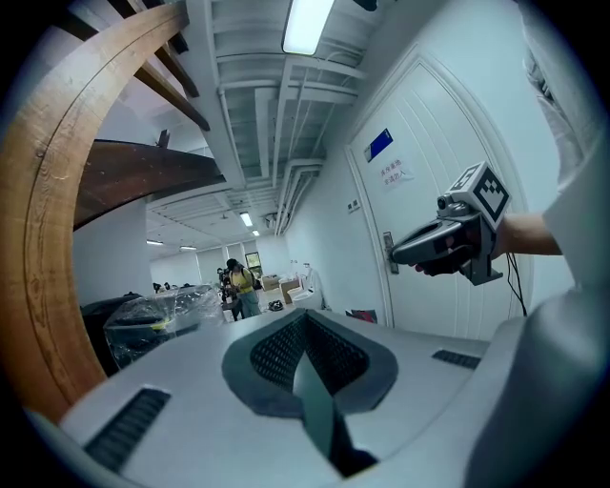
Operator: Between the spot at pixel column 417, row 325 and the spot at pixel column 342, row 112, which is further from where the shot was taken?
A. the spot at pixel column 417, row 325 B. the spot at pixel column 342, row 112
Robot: B.
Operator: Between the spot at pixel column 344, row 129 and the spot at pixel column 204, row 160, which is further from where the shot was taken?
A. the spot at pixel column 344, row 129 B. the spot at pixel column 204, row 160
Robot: A.
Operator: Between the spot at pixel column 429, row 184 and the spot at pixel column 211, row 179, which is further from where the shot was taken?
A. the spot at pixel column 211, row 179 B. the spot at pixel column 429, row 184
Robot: A.
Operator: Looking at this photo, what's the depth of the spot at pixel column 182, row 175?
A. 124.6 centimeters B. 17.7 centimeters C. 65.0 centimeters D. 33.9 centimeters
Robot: C.
